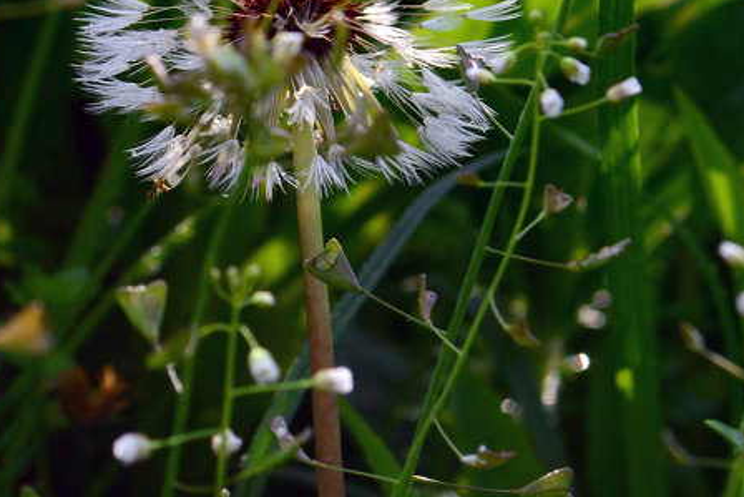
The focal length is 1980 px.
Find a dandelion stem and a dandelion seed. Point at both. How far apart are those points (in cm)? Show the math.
Dandelion stem: at (326, 442), depth ≈ 18.7 cm
Dandelion seed: at (296, 29), depth ≈ 19.1 cm
Offset in the image plane ≈ 4.0 cm
Depth offset = 19.1 − 18.7 = 0.4 cm
Total distance = √(offset in the image plane² + depth offset²) = √(4.0² + 0.4²) = 4.0 cm
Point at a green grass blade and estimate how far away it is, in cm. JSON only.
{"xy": [633, 261], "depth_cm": 22.7}
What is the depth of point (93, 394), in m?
0.242
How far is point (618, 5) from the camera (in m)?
0.207
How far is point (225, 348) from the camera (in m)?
0.266
